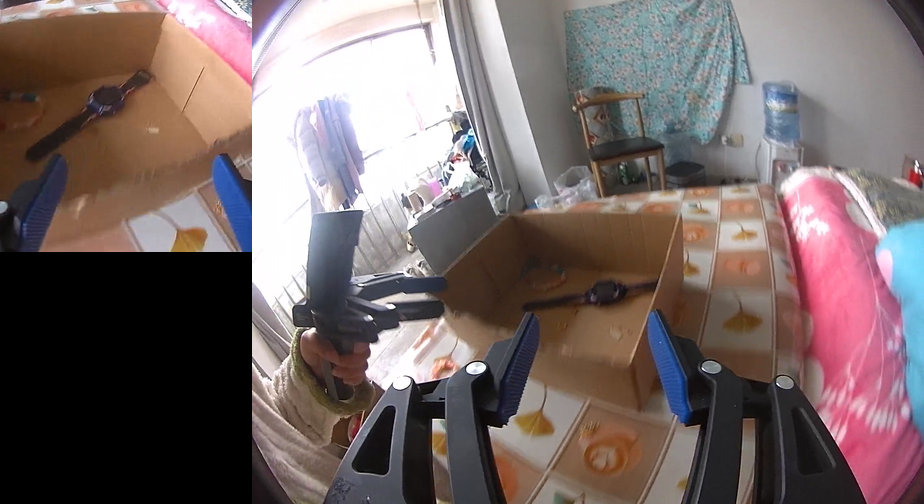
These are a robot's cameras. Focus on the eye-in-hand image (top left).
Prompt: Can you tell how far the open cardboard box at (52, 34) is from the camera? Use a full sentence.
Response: Looking through the camera, the open cardboard box at (52, 34) is about 284 mm away.

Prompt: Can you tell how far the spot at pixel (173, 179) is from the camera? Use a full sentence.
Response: Looking through the camera, the spot at pixel (173, 179) is about 202 mm away.

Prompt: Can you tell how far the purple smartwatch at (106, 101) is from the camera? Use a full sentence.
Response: Looking through the camera, the purple smartwatch at (106, 101) is about 328 mm away.

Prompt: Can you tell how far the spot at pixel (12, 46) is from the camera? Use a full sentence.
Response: Looking through the camera, the spot at pixel (12, 46) is about 269 mm away.

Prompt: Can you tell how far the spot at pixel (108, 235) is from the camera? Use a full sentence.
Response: Looking through the camera, the spot at pixel (108, 235) is about 233 mm away.

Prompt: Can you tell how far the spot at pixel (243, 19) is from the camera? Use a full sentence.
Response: Looking through the camera, the spot at pixel (243, 19) is about 621 mm away.

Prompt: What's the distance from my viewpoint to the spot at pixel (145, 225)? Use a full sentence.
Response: From the viewpoint of this photo, the spot at pixel (145, 225) is 247 mm away.

